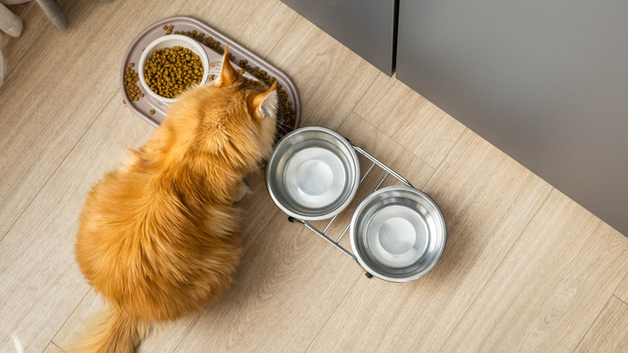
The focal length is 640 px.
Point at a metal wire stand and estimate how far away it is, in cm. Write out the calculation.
Position in the image: (346, 229)
Endpoints: (325, 238), (385, 164)
Apparent span = sqrt((385 - 325)^2 + (238 - 164)^2) = 95 px
Physical span: about 15.0 cm
Depth = focal length * physical span / apparent span = 640 * 15.0 / 95 = 101.1 cm
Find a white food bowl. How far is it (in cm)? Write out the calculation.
Position in the image: (170, 44)
Endpoints: (138, 75), (200, 44)
Apparent span = sqrt((200 - 138)^2 + (75 - 44)^2) = 69 px
Physical span: about 11.3 cm
Depth = focal length * physical span / apparent span = 640 * 11.3 / 69 = 104.8 cm
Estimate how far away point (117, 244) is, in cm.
85.8
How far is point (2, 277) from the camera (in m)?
1.06
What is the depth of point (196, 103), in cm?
87.1
